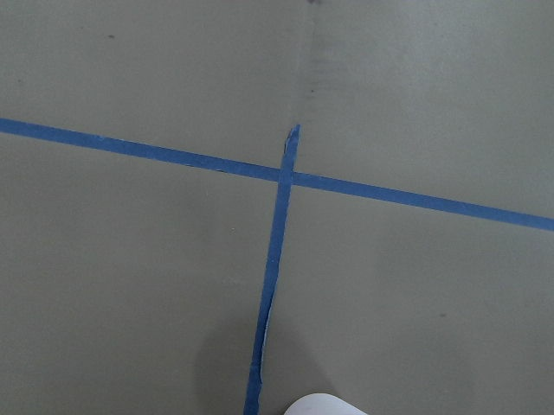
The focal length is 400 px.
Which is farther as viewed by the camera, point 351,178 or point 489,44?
point 489,44

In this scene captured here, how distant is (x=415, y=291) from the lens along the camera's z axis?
0.995ft

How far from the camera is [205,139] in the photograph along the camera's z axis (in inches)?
11.65

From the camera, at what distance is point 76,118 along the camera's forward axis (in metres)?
0.28

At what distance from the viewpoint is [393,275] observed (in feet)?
0.99

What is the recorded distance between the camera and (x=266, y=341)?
0.28m

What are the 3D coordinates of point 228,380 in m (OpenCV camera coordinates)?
(-0.033, 0.117, 0.276)

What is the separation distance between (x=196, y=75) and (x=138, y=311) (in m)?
0.17

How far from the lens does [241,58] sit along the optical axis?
0.31 metres

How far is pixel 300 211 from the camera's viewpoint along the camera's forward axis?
0.981 ft

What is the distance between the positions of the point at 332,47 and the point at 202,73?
106 mm

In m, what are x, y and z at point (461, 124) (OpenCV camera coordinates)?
(0.150, -0.069, 0.328)

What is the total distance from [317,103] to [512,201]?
177mm

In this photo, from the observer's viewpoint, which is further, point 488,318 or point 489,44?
point 489,44

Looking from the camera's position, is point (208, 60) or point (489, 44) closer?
point (208, 60)

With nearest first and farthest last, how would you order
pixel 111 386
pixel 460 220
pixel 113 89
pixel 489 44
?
pixel 111 386 → pixel 113 89 → pixel 460 220 → pixel 489 44

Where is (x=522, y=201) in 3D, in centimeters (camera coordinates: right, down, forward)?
(19.9, -0.7, 32.7)

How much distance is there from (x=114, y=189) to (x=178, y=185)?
4.4 cm

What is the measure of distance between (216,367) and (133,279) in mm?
83

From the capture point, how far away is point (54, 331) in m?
0.26

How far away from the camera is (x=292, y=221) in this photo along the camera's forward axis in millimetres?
297

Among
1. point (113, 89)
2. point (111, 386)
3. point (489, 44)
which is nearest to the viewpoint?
point (111, 386)

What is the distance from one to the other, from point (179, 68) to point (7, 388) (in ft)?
0.81
